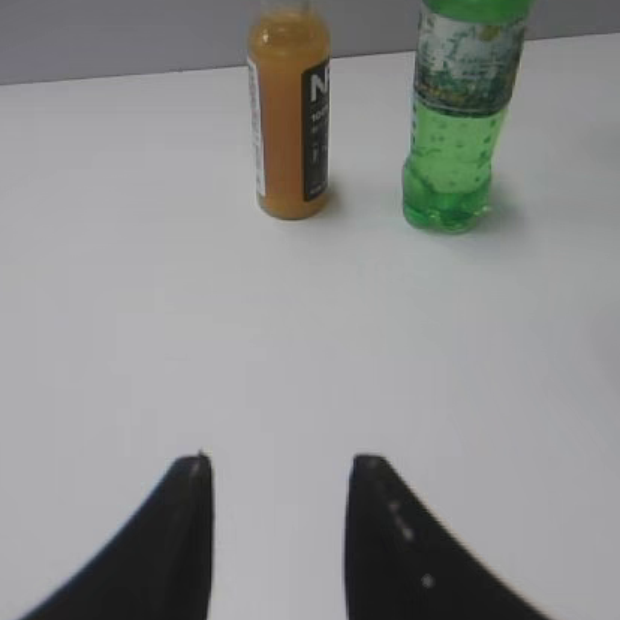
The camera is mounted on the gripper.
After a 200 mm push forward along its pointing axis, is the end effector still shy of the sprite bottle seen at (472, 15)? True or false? True
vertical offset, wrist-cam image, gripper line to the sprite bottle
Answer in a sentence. For the arm to point straight at the sprite bottle, its up/down shift in the gripper's own frame is 84 mm up.
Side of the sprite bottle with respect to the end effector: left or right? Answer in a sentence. To reach the sprite bottle, the hand has to go right.
